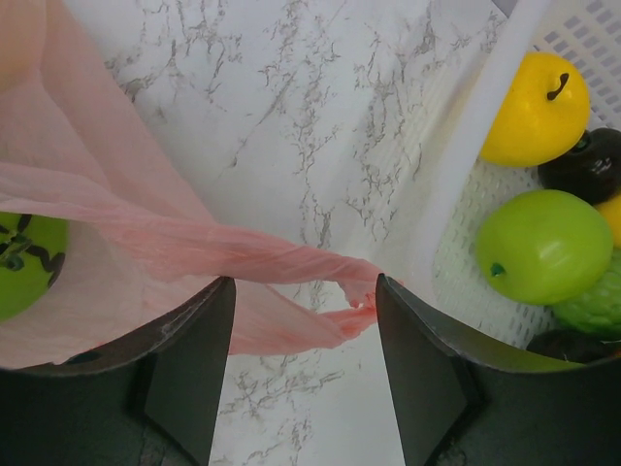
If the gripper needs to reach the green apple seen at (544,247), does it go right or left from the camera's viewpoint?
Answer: right
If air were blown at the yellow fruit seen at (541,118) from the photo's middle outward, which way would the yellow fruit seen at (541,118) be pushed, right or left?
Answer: right
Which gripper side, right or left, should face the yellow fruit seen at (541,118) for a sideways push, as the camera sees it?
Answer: right
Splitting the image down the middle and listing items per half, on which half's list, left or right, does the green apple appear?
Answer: right
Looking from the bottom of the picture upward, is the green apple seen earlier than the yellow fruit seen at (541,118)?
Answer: yes
